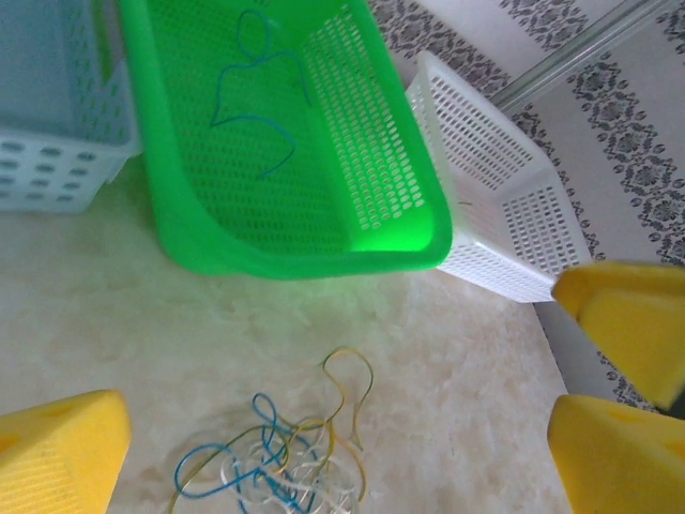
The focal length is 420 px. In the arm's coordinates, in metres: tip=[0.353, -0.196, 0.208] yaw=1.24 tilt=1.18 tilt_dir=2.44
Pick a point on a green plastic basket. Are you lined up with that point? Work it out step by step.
Green plastic basket: at (355, 203)
Where the gripper would land if lowered straight down: (88, 480)
Gap right in the picture ≈ 0.165 m
Gap up in the picture ≈ 0.261 m
Picture right, in the arm's axes = (cos(yaw), sin(yaw)) = (cos(1.24), sin(1.24)) = (0.325, 0.946)
Picture up, in the arm's axes = (-sin(yaw), cos(yaw)) = (-0.946, 0.325)
Move = gap right × picture right + gap up × picture up = 0.165 × (0.325, 0.946) + 0.261 × (-0.946, 0.325) = (-0.193, 0.241) m
New position = tip + move = (0.353, -0.196) + (-0.193, 0.241) = (0.160, 0.045) m
Distance to move = √((-0.193)² + 0.241²) = 0.309 m
Lined up (within 0.02 m)? 0.309 ≥ 0.02, so no
